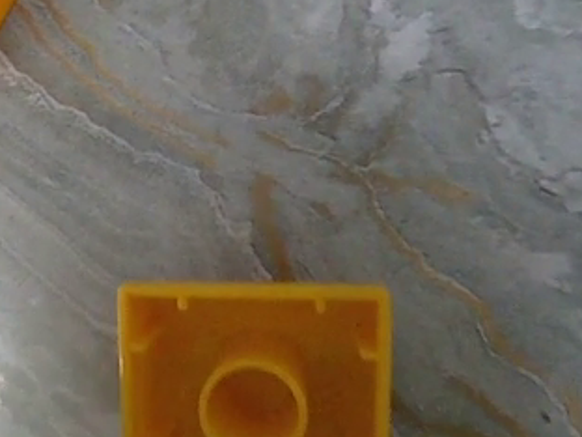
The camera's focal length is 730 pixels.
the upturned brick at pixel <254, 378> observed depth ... 3.8 inches
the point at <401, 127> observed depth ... 4.2 inches
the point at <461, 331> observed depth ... 4.3 inches
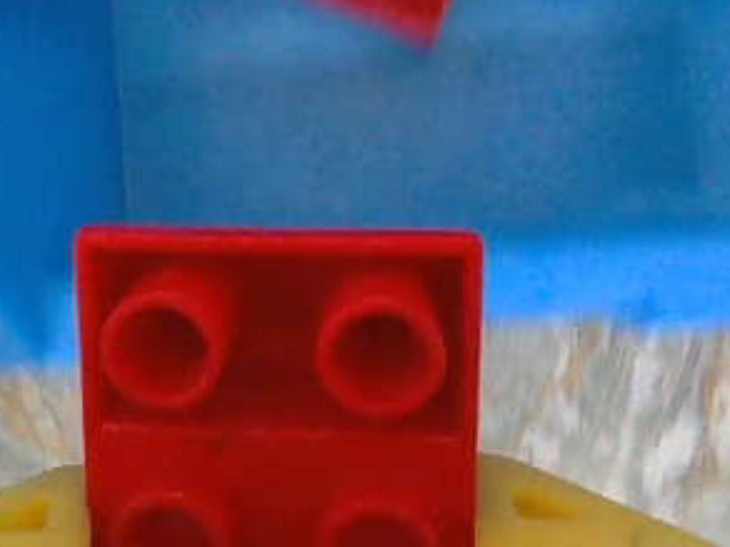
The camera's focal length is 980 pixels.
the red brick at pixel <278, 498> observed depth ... 2.9 inches
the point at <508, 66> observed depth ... 8.4 inches
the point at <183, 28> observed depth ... 8.5 inches
